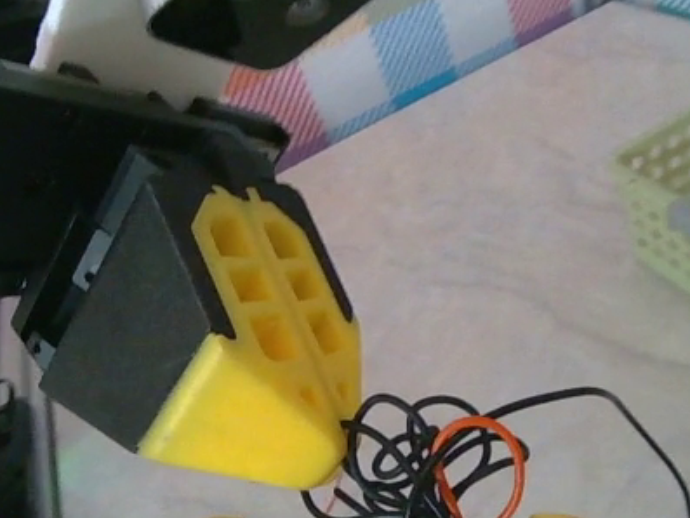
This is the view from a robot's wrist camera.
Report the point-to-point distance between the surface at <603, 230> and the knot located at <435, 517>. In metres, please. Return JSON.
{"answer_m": 0.401}
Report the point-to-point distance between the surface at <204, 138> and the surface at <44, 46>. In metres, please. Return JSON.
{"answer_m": 0.038}
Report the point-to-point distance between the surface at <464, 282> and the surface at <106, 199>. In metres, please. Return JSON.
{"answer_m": 0.380}
